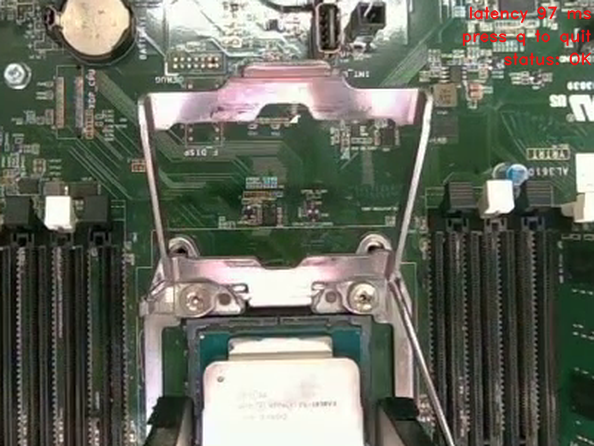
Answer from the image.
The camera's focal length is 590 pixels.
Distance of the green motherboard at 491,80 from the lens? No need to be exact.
The camera is 0.17 m from the green motherboard at 491,80.
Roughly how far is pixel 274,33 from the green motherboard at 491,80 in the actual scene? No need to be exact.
They're about 0.06 m apart.
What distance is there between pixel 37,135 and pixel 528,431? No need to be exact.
Somewhere around 0.16 m.
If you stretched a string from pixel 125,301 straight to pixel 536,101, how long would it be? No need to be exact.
Close to 0.13 m.
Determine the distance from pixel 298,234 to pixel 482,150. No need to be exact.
That's roughly 0.06 m.
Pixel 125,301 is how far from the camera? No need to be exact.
Looks like 0.16 m.
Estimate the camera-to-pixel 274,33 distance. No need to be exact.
I'd say 0.17 m.
